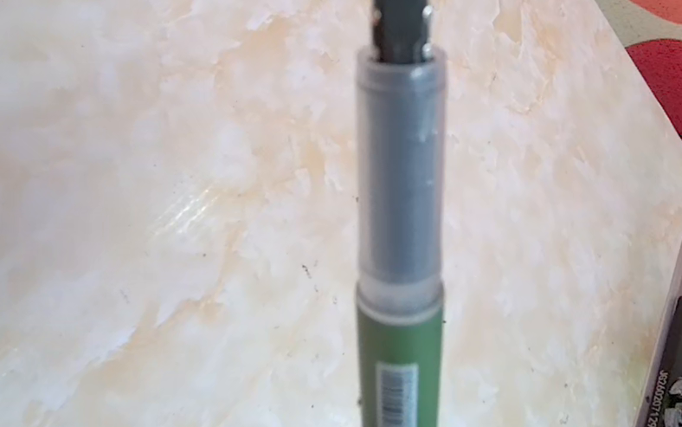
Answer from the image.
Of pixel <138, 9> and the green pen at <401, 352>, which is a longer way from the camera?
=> pixel <138, 9>
